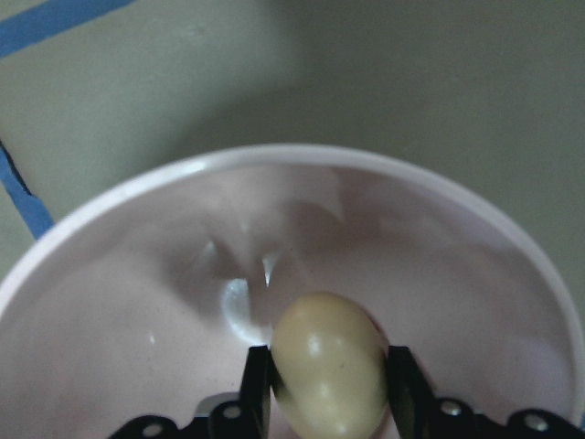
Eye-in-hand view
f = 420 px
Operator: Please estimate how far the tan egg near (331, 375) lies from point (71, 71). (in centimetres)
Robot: 13.3 cm
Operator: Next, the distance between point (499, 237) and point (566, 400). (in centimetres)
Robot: 9.4 cm
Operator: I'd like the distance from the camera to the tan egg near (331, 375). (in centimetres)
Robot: 13.9 cm
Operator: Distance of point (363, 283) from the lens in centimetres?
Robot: 16.1 cm
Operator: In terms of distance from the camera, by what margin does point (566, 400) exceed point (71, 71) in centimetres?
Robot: 5.4 cm
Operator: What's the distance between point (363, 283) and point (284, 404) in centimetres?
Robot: 5.2 cm
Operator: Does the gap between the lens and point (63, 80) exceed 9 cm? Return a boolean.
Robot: true
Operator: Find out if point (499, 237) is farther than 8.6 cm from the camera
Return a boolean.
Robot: true
